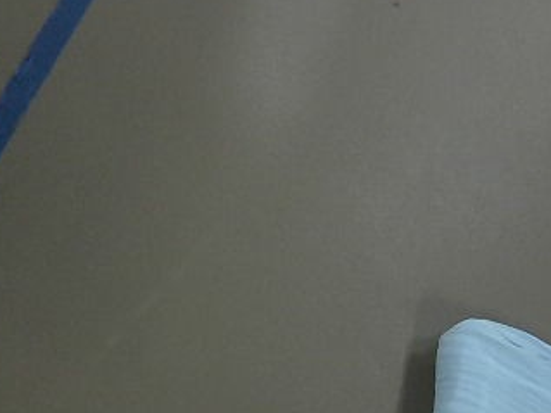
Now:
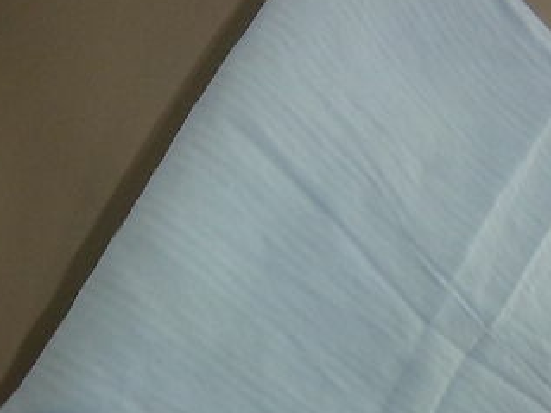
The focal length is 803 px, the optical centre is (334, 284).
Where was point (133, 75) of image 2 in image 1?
out of view
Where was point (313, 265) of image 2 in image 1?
out of view
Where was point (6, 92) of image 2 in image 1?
out of view
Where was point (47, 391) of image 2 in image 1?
out of view
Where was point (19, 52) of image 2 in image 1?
out of view
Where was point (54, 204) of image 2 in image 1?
out of view
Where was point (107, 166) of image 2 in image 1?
out of view
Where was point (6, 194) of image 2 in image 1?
out of view
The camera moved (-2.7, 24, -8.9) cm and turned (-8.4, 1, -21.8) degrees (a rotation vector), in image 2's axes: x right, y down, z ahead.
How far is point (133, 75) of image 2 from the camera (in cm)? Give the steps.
Match in image 1: out of view, so can't triangulate
Estimated depth ≈ 34.6 cm
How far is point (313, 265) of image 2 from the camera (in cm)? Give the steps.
Match in image 1: out of view, so can't triangulate
Estimated depth ≈ 39.4 cm
